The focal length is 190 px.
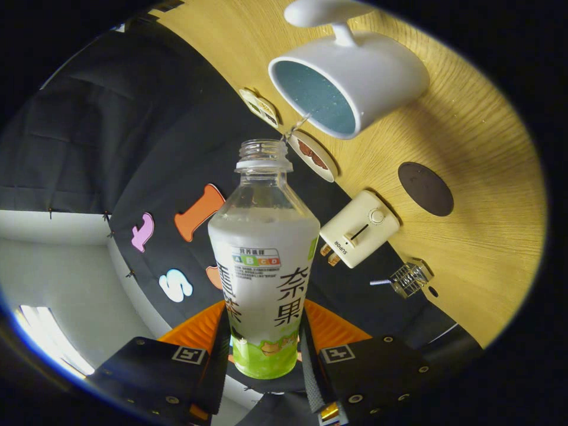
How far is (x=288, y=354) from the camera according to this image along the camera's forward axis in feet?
0.343

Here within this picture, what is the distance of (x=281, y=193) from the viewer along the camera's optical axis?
94 mm

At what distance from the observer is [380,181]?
33.4 centimetres

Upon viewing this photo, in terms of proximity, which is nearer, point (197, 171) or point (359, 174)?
point (359, 174)

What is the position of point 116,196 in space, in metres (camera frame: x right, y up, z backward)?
(-1.224, 0.162, -1.028)

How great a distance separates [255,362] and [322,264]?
58.4 centimetres

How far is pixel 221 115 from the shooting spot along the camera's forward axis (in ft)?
2.598

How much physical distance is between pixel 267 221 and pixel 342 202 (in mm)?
604

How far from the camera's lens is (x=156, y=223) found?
88.3 cm

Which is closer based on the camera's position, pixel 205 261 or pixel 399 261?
pixel 399 261

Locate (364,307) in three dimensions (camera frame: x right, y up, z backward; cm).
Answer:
(32.1, -41.2, -61.9)

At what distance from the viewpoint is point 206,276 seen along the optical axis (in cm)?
78.0

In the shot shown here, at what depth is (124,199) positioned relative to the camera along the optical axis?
997mm

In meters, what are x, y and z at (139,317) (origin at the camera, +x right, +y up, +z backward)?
(-1.966, -1.667, -1.737)

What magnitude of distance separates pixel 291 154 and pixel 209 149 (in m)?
0.393

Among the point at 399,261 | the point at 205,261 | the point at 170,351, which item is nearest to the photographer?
the point at 170,351

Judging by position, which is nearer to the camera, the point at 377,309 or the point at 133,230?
the point at 377,309

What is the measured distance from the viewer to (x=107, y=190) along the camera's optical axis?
3.039 ft

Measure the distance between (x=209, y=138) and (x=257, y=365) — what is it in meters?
0.945

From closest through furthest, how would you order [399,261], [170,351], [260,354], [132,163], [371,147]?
[170,351], [260,354], [371,147], [399,261], [132,163]

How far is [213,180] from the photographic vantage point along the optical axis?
2.580 ft

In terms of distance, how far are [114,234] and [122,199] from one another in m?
0.362

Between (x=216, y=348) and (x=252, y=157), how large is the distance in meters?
0.116
